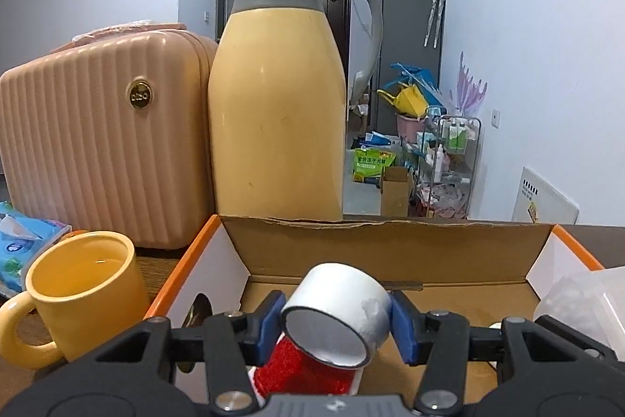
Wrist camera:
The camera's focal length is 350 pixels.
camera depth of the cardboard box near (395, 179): 2.060 meters
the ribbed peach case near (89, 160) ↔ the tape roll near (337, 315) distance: 0.327 meters
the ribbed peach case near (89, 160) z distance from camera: 0.298 meters
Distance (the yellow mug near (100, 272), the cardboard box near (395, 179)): 1.907 meters
